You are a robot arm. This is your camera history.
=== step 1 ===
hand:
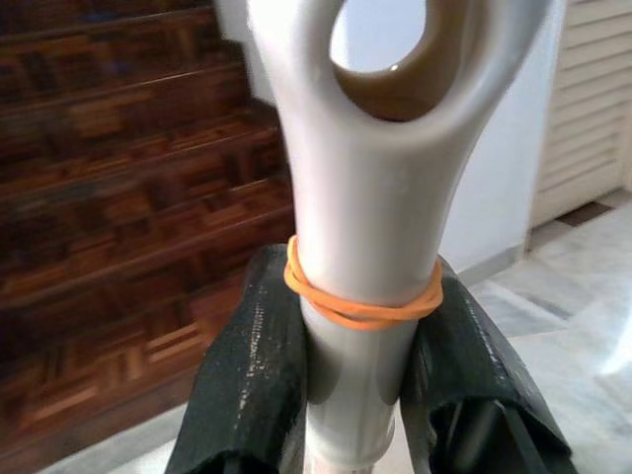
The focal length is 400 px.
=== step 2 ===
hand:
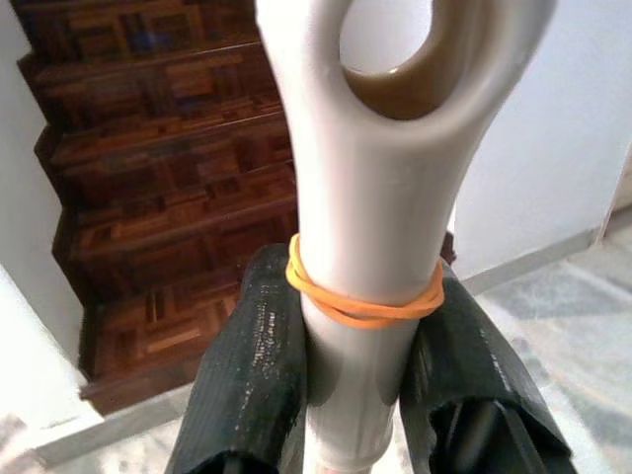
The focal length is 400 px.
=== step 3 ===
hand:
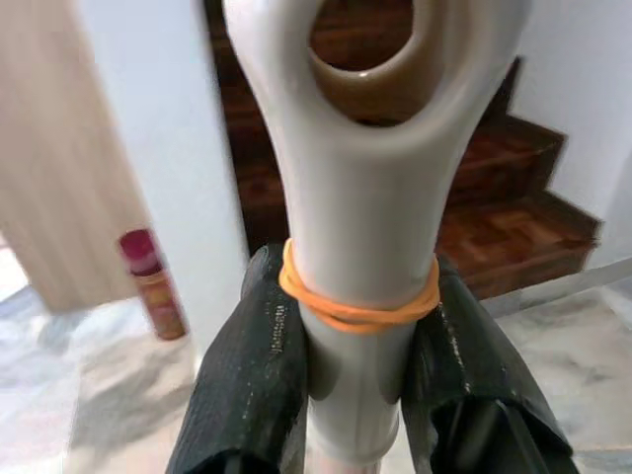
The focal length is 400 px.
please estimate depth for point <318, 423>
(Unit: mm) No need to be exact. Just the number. 84
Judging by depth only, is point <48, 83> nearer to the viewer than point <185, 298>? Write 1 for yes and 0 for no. 0
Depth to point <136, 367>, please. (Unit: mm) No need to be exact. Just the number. 1004
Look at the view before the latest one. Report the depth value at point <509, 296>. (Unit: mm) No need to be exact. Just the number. 1122
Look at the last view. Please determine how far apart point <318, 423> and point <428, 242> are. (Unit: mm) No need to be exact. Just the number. 48
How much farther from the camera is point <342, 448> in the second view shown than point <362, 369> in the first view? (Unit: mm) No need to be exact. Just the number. 21
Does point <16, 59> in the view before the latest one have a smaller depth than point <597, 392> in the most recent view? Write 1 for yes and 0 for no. 0
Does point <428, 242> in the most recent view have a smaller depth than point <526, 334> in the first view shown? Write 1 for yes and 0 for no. 1
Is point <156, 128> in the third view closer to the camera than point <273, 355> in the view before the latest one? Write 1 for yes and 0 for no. 0
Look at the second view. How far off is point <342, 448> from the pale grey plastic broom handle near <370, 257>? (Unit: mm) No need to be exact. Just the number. 54
